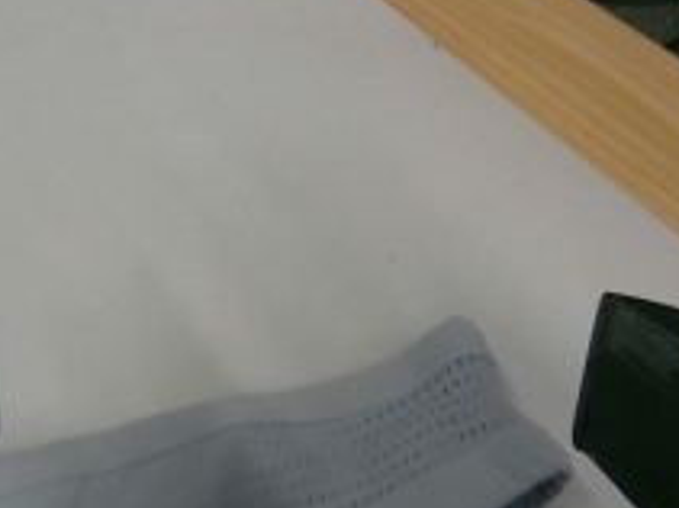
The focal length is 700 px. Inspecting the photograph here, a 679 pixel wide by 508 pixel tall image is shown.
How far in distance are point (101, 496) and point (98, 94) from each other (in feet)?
0.578

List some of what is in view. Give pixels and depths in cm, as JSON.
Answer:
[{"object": "wooden strip", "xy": [632, 114], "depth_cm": 30.9}]

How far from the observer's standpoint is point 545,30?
0.336m

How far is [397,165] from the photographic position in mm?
255

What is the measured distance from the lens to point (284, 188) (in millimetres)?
243

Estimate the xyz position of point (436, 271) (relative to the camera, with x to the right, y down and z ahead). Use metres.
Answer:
(0.029, 0.006, 0.229)

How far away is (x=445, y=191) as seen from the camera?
0.819 ft

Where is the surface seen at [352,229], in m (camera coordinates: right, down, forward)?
(0.003, -0.008, 0.235)

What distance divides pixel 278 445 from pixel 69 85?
0.592 feet

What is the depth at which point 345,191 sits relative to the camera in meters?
0.245

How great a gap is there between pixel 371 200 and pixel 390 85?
0.195 feet

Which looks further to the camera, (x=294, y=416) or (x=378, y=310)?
(x=378, y=310)

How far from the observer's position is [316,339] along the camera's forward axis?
8.26 inches

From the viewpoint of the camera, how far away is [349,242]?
23.2 cm

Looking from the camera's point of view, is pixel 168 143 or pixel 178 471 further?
pixel 168 143

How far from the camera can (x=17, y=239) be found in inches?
8.62

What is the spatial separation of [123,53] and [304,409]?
0.181 metres

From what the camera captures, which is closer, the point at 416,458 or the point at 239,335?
the point at 416,458
